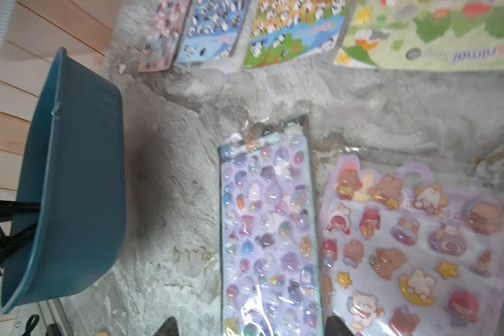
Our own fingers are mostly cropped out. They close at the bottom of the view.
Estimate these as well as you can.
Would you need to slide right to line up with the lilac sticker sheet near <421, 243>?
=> yes
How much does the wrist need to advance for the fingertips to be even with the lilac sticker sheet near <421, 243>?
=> The forward distance from the fingertips along the tool axis to the lilac sticker sheet near <421, 243> is 45 mm.
